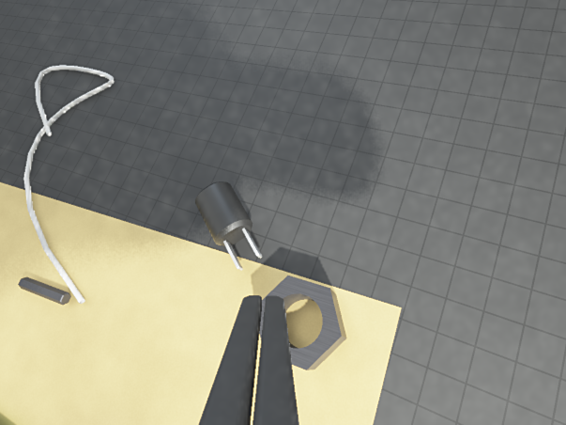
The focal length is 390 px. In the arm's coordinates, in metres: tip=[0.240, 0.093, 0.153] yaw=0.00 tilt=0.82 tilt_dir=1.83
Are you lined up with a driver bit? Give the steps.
Driver bit: at (44, 291)
Where the gripper would land if lowered straight down: (326, 329)
Gap right in the image ≈ -0.182 m
Gap up in the image ≈ 0.021 m
Image right, in the arm's axes = (cos(yaw), sin(yaw)) = (cos(0.00), sin(0.00)) = (1.000, 0.000)
Image up, in the arm's axes = (-sin(yaw), cos(yaw)) = (0.000, 1.000)
Move = gap right * image right + gap up * image up = -0.182 * (1.000, 0.000) + 0.021 * (0.000, 1.000) = (-0.182, 0.021) m
Target = tip + move = (0.240, 0.093) + (-0.182, 0.021) = (0.058, 0.114) m
Distance to move = sqrt((-0.182)^2 + 0.021^2) = 0.183 m
Lined up (within 0.02 m)? 0.183 >= 0.02, so no
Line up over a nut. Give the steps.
Nut: at (329, 316)
Where the gripper would land if lowered straight down: (326, 329)
Gap right in the image ≈ 0.005 m
Gap up in the image ≈ 0.005 m
Image right, in the arm's axes = (cos(yaw), sin(yaw)) = (cos(0.00), sin(0.00)) = (1.000, 0.000)
Image up, in the arm's axes = (-sin(yaw), cos(yaw)) = (0.000, 1.000)
Move = gap right * image right + gap up * image up = 0.005 * (1.000, 0.000) + 0.005 * (0.000, 1.000) = (0.005, 0.005) m
Target = tip + move = (0.240, 0.093) + (0.005, 0.005) = (0.245, 0.098) m
Distance to move = sqrt(0.005^2 + 0.005^2) = 0.007 m
Already lined up (within 0.02 m)? 0.007 < 0.02, so yes
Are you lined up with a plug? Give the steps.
Plug: at (225, 217)
Where the gripper would land if lowered straight down: (326, 329)
Gap right in the image ≈ -0.052 m
Gap up in the image ≈ 0.058 m
Image right, in the arm's axes = (cos(yaw), sin(yaw)) = (cos(0.00), sin(0.00)) = (1.000, 0.000)
Image up, in the arm's axes = (-sin(yaw), cos(yaw)) = (0.000, 1.000)
Move = gap right * image right + gap up * image up = -0.052 * (1.000, 0.000) + 0.058 * (0.000, 1.000) = (-0.052, 0.058) m
Target = tip + move = (0.240, 0.093) + (-0.052, 0.058) = (0.188, 0.151) m
Distance to move = sqrt((-0.052)^2 + 0.058^2) = 0.078 m
Lined up (within 0.02 m)? 0.078 >= 0.02, so no
